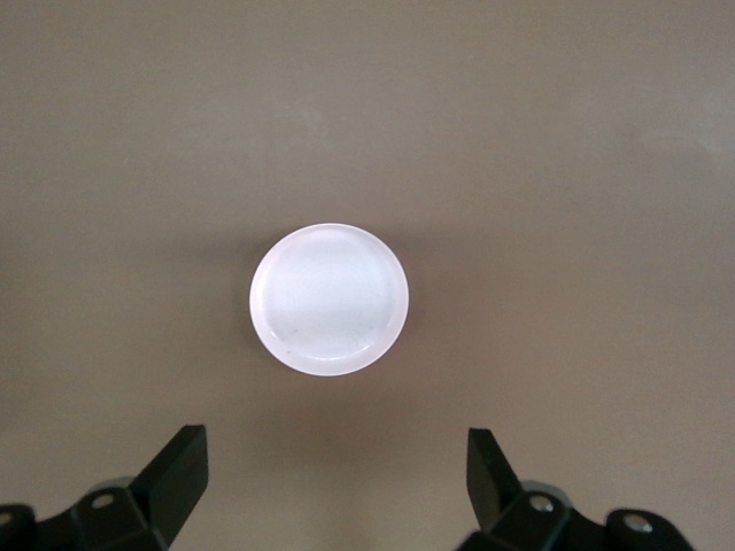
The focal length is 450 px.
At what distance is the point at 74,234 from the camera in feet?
1.593

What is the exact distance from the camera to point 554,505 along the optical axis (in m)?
0.103

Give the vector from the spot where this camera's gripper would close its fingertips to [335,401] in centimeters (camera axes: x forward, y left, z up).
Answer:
(40.3, 3.3, -9.8)

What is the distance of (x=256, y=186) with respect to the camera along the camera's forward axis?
500mm

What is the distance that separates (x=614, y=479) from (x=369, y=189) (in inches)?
21.80

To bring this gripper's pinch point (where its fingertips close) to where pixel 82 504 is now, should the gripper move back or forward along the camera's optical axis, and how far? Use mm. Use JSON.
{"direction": "back", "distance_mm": 54}

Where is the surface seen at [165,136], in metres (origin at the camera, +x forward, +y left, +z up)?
(0.477, 0.221, 0.153)

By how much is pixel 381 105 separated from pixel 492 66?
13.6 cm

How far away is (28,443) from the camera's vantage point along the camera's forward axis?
526mm

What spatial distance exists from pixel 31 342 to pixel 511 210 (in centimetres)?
58.4

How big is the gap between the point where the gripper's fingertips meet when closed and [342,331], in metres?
0.384

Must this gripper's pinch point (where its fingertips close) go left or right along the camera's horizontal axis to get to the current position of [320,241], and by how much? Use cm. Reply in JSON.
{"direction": "left", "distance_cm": 4.7}

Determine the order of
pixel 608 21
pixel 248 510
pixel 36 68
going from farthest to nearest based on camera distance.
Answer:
pixel 248 510 > pixel 608 21 > pixel 36 68

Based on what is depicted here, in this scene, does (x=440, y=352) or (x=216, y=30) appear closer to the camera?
(x=216, y=30)

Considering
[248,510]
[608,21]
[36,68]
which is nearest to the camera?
[36,68]

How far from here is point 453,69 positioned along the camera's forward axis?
1.648 feet

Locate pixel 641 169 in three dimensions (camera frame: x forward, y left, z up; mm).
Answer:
(557, -343, 137)

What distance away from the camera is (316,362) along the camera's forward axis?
545 millimetres

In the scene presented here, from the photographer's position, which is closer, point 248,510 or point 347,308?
point 347,308

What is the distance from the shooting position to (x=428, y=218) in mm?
534

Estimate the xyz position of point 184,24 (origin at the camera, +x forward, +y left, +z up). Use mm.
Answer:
(458, 194, 263)

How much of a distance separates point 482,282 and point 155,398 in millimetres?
426

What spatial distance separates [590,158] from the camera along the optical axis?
54.5cm

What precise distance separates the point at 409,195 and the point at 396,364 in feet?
0.696

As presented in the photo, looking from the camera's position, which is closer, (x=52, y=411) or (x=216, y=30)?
(x=216, y=30)

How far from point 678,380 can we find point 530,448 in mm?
235

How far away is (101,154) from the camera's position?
0.473 m
